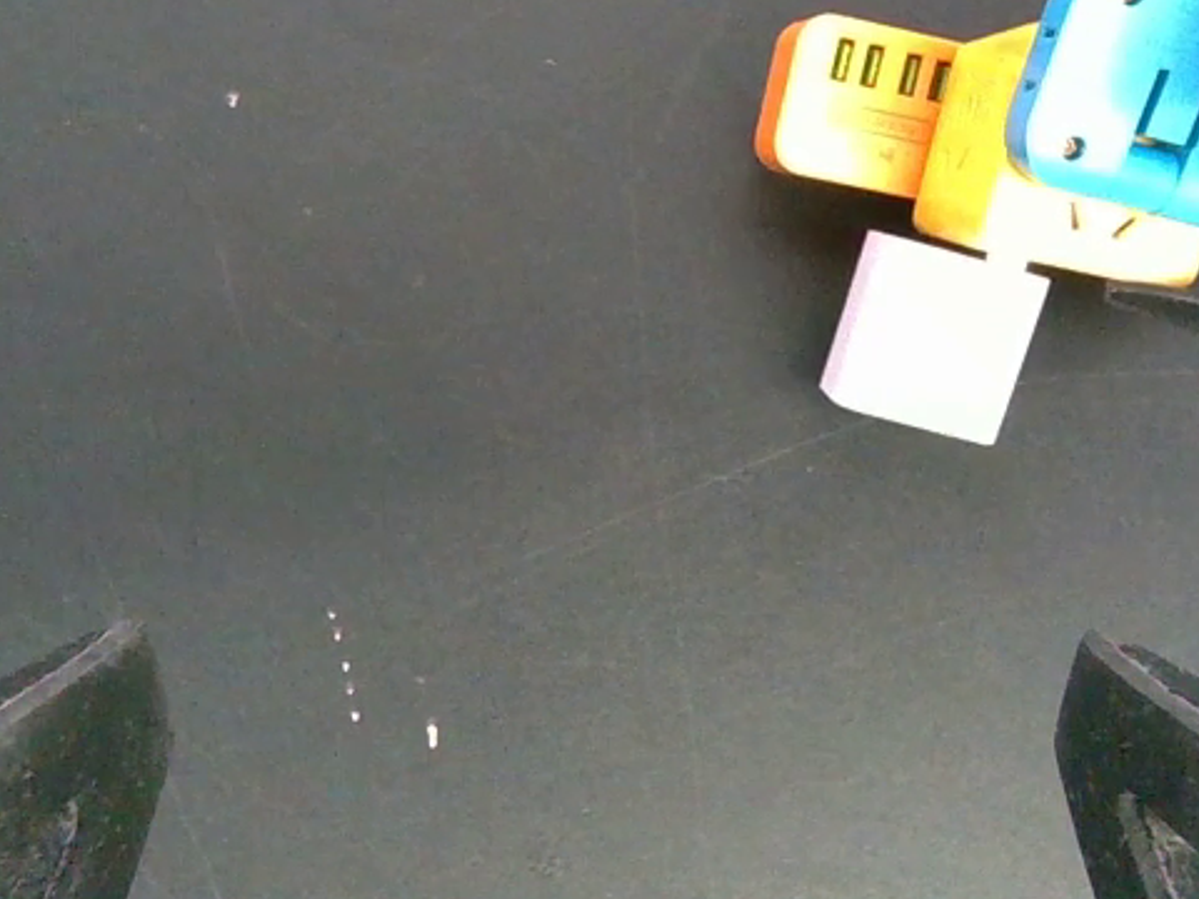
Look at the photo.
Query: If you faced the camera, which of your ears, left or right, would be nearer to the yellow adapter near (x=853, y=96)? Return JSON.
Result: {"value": "left"}
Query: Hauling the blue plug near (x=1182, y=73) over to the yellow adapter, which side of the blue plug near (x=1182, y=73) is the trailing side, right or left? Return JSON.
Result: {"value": "right"}
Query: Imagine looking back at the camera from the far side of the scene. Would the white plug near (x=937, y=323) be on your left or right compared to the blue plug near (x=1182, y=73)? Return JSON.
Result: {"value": "right"}
